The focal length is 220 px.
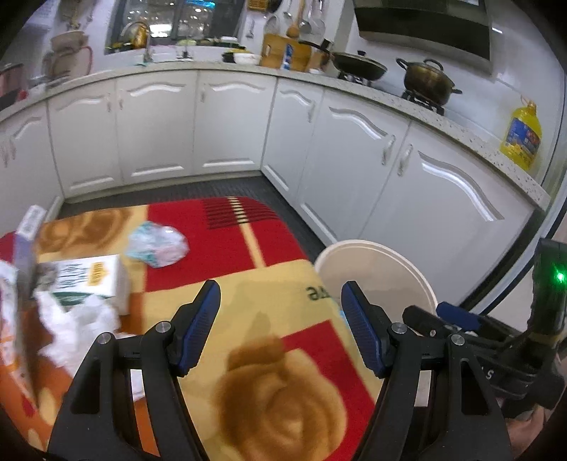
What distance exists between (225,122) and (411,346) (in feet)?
4.287

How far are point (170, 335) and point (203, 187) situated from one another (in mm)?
1314

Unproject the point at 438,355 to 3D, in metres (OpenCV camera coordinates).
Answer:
(0.063, 0.049, 0.060)

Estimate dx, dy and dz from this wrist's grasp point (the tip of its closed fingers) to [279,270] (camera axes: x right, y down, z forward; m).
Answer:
(-0.001, 0.008, 0.110)

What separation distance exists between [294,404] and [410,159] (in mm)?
659

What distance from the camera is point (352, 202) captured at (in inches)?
31.39

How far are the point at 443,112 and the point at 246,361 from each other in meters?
0.996

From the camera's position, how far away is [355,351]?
0.181 metres

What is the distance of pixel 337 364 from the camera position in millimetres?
167

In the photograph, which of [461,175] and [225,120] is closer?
[461,175]

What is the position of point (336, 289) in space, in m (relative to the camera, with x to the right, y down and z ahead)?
(0.130, 0.135, 0.488)

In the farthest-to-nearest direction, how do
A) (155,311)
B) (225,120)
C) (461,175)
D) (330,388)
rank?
(225,120), (461,175), (155,311), (330,388)

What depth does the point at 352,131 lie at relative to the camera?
717mm

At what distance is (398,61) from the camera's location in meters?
0.614

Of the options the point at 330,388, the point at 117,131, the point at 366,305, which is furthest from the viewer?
the point at 117,131

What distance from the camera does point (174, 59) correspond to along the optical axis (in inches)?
38.79

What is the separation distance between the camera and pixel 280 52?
3.563 ft

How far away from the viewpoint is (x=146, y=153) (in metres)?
1.009

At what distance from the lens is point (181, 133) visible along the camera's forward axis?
3.414 ft

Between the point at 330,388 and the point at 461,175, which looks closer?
the point at 330,388

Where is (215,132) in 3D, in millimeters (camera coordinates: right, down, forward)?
(-377, -577, 1138)

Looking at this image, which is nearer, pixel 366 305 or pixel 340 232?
pixel 366 305

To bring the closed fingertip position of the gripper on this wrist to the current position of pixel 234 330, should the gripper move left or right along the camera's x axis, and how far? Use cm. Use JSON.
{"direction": "left", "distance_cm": 4.1}

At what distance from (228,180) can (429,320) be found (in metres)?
1.382

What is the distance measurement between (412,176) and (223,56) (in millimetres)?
1419

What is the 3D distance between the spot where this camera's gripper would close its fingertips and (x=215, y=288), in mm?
41

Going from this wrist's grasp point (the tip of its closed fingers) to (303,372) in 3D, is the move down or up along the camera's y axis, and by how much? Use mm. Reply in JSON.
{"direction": "down", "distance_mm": 85}
